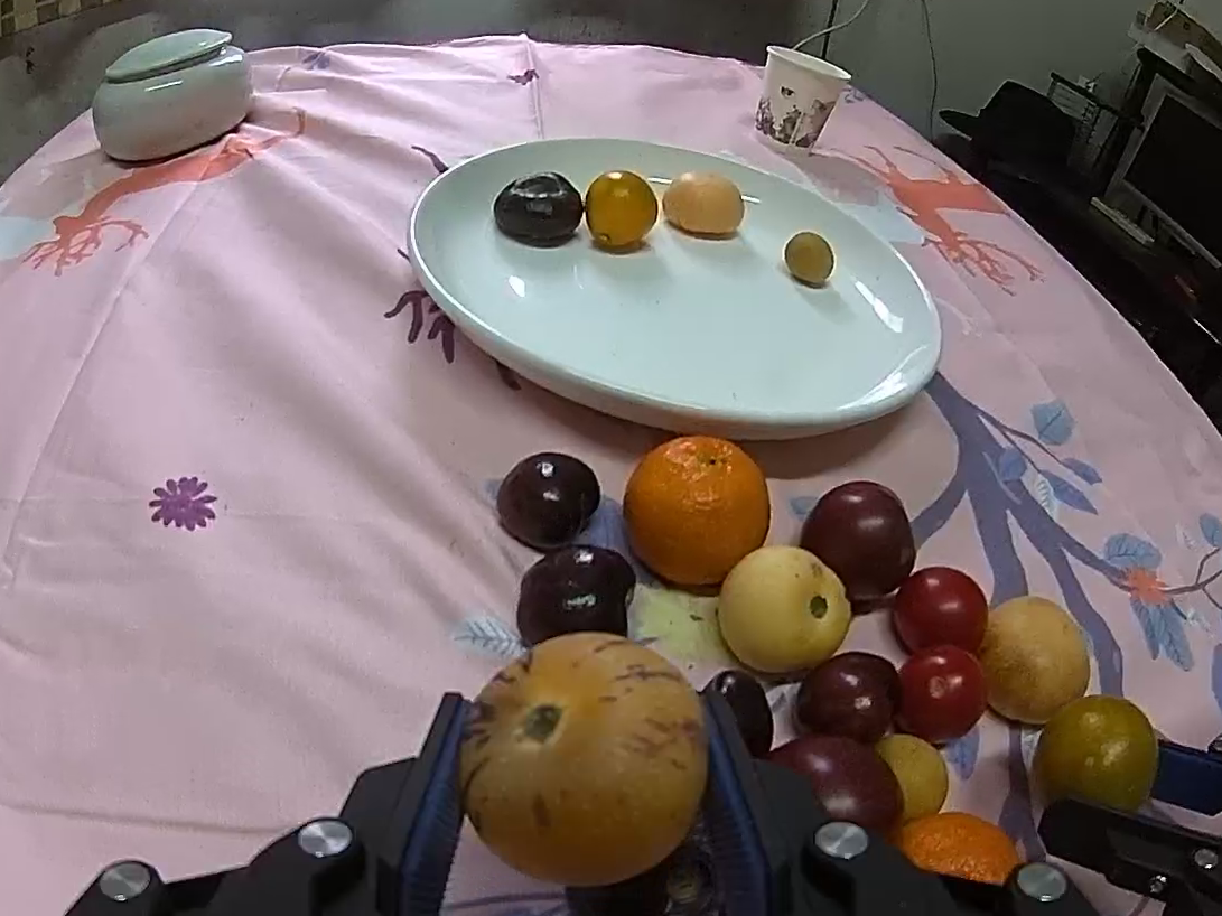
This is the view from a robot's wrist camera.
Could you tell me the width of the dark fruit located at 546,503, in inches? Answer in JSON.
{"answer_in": 1}

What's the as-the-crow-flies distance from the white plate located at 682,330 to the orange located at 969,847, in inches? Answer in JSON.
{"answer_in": 9}

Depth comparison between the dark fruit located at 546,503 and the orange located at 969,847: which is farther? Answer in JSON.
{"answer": "dark fruit"}

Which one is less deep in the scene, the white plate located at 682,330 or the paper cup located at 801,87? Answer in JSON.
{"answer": "white plate"}

